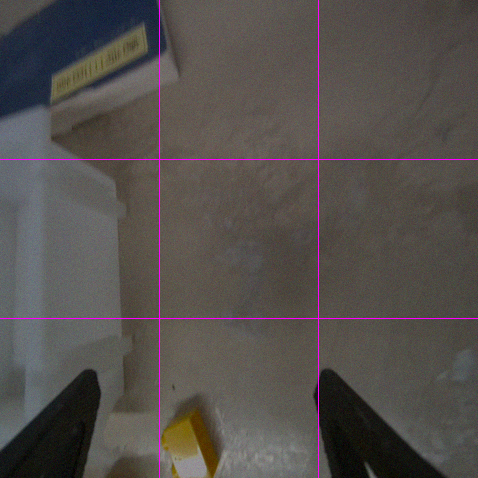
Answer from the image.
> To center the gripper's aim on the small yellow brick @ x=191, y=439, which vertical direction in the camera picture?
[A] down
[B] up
[A]
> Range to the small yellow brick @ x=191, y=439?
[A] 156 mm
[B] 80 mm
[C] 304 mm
[A]
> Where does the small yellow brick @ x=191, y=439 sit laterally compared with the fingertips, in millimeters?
Left by 8 mm.
